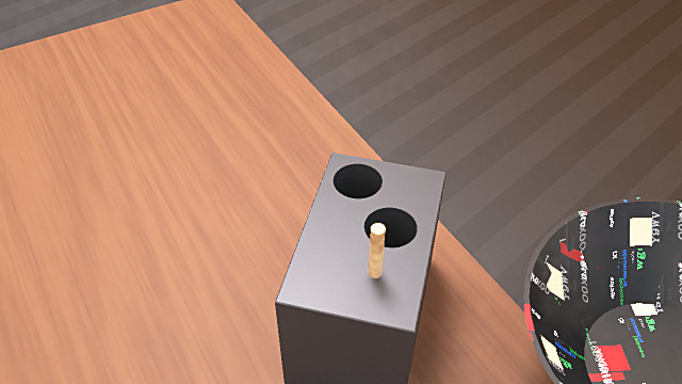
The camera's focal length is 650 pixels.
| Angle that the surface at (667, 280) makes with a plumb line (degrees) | 44 |
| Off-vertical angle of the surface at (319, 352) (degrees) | 0 |
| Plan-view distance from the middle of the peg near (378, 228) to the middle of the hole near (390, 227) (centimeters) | 2.7 |
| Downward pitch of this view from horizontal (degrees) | 46 |
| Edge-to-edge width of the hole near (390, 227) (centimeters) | 2.4 |
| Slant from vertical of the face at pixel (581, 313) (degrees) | 44 |
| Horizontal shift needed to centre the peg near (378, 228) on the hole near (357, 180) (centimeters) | 5.5 |
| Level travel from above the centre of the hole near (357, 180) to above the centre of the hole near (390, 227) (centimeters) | 3.3 |
